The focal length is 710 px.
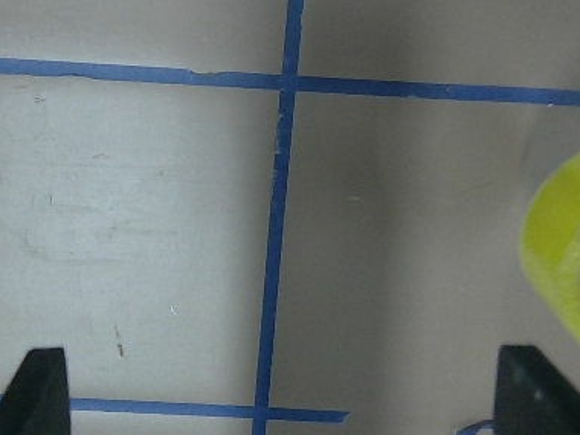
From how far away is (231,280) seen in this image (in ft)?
1.57

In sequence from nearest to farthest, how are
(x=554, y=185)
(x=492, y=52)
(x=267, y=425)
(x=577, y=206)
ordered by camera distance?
(x=577, y=206), (x=554, y=185), (x=492, y=52), (x=267, y=425)

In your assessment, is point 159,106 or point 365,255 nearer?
point 159,106

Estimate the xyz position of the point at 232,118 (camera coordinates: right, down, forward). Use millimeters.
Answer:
(-37, -64, 456)

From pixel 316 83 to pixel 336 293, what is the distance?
0.467 ft

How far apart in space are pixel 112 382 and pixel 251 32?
257 mm

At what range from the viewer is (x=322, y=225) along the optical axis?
47.7 cm

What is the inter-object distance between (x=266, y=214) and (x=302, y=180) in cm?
3.3

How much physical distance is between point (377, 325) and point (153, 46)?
24.0 centimetres

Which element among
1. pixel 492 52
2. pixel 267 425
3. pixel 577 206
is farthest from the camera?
pixel 267 425

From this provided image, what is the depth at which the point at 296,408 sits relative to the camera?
505 millimetres

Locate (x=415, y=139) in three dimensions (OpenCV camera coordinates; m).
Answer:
(0.081, -0.051, 0.470)

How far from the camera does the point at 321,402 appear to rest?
50.5 cm

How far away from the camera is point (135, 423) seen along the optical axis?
497 mm

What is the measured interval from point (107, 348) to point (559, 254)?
0.959 ft

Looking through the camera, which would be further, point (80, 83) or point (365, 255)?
point (365, 255)

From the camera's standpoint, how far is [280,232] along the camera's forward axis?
476mm

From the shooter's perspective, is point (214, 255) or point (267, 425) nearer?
point (214, 255)

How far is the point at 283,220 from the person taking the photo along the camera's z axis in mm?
474

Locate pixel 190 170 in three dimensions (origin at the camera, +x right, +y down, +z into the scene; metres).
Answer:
(-0.066, -0.031, 0.461)

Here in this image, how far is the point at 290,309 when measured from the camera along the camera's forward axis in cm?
48.8

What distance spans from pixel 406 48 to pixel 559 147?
12.0cm

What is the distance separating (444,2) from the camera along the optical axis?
45.3cm
